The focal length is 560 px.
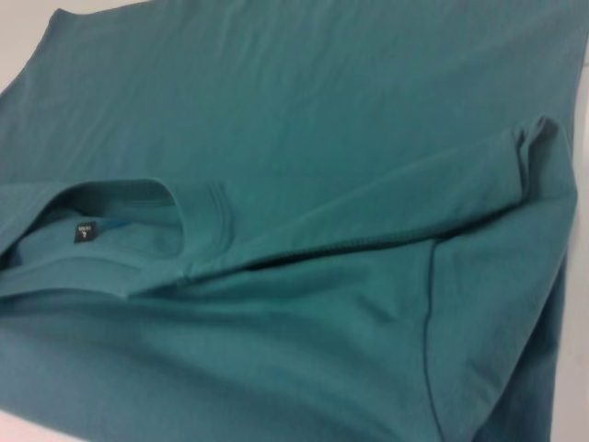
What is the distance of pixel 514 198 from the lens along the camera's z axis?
0.895 ft

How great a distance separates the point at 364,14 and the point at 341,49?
0.113ft

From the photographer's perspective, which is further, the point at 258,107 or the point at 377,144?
the point at 258,107

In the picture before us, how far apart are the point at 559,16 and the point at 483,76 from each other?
0.187 feet

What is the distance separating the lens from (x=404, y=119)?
0.347 meters

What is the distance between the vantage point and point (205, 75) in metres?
0.449

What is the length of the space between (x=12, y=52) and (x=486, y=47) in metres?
0.532

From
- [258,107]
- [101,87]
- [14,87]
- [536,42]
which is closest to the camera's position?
[536,42]

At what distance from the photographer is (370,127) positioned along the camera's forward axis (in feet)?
1.159

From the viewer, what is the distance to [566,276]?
245mm

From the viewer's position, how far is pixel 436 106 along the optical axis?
0.343 metres

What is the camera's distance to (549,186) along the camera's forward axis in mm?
274

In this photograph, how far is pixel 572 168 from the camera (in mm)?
270

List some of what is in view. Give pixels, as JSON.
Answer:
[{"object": "shirt", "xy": [323, 101]}]

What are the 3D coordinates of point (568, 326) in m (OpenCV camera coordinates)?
(0.111, 0.043, 0.233)

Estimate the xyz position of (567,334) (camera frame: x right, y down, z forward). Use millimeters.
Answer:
(110, 46, 231)

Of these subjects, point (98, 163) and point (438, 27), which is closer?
point (438, 27)

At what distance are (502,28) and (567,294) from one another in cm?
19.1
